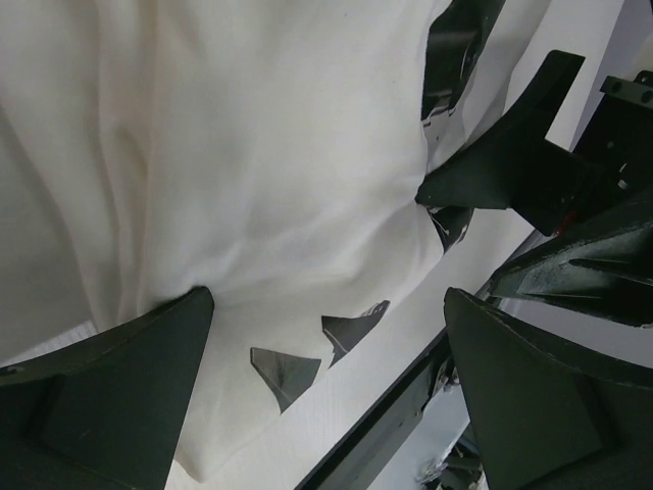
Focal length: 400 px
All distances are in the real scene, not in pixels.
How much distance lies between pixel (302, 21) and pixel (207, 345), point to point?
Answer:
11.0 cm.
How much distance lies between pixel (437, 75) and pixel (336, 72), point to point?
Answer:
5.9 cm.
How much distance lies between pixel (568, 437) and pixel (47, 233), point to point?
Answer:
12.9 cm.
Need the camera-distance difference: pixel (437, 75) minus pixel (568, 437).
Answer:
9.7 cm.
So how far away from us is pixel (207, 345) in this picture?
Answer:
14.3 cm.
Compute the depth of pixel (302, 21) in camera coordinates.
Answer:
11.5 cm.
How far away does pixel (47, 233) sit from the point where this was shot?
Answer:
10.5 cm.
